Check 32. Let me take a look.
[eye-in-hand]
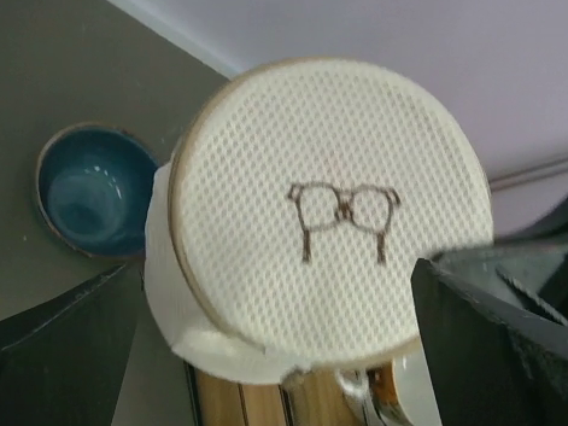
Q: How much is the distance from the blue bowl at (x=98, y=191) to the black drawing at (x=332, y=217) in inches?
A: 14
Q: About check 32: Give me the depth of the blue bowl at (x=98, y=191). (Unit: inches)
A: 20
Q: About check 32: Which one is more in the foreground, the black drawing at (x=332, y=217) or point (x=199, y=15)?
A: black drawing at (x=332, y=217)
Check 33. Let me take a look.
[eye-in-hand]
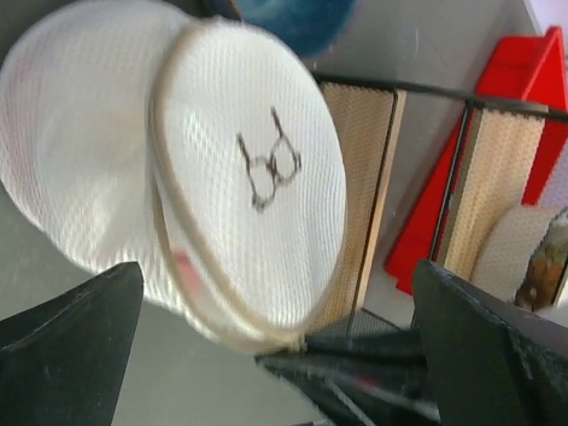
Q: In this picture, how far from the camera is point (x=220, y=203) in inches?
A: 8
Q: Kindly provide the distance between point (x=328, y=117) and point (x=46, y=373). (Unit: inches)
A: 9
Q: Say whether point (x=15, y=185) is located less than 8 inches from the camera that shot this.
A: no
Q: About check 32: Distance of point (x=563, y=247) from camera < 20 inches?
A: yes
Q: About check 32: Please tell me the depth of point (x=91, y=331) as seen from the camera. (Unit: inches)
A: 4
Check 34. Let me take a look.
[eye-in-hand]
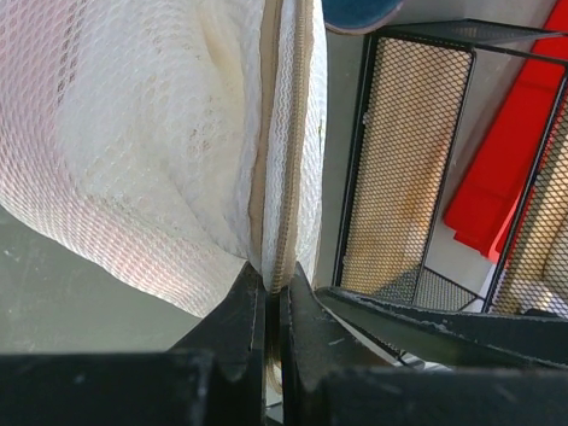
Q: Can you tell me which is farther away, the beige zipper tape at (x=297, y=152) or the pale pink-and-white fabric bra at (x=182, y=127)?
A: pale pink-and-white fabric bra
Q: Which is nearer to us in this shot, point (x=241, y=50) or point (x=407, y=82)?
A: point (x=241, y=50)
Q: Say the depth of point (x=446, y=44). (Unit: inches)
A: 13
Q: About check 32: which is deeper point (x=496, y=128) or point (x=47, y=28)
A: point (x=496, y=128)
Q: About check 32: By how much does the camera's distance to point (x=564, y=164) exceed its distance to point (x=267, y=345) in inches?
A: 27
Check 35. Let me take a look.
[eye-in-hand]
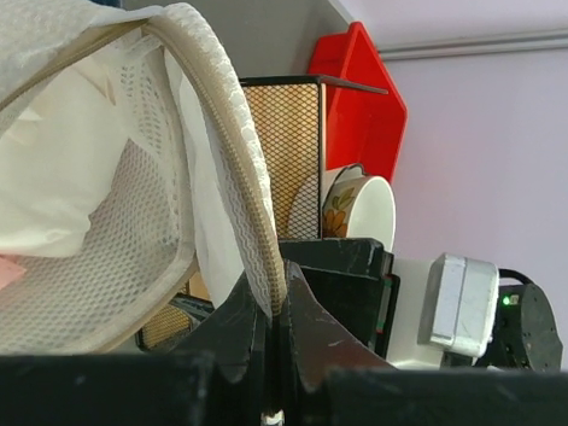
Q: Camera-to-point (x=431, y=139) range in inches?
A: 38
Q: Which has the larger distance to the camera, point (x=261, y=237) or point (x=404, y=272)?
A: point (x=404, y=272)
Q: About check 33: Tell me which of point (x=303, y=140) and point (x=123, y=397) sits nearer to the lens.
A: point (x=303, y=140)
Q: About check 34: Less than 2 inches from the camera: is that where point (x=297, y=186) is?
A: no
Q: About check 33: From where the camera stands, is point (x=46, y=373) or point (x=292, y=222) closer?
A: point (x=46, y=373)
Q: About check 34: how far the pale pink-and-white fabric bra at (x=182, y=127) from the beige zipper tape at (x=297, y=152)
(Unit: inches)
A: 2
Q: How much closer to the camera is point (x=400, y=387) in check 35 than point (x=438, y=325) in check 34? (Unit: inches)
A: 5
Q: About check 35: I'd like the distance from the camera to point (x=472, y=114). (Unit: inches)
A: 37
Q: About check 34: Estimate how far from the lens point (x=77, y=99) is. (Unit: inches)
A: 6
